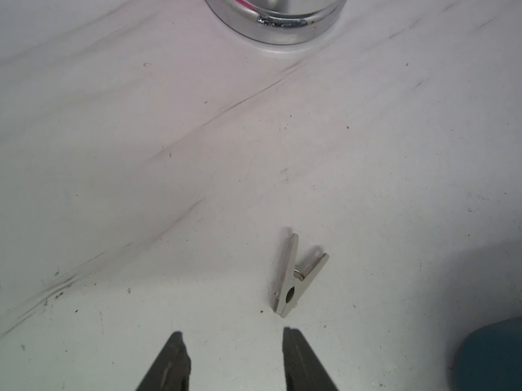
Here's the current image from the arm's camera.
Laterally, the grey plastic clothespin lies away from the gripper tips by 2 inches right.
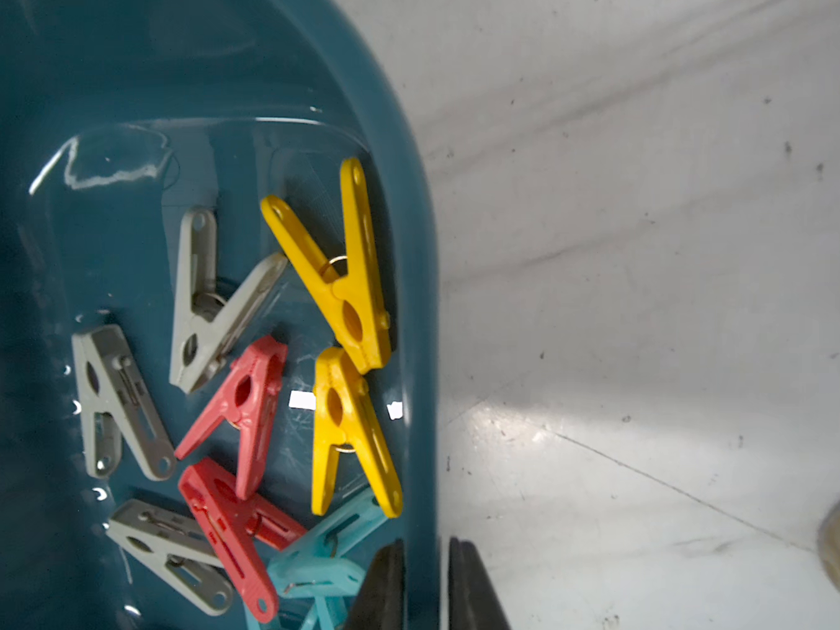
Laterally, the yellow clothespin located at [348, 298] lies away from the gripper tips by 1 inch left.
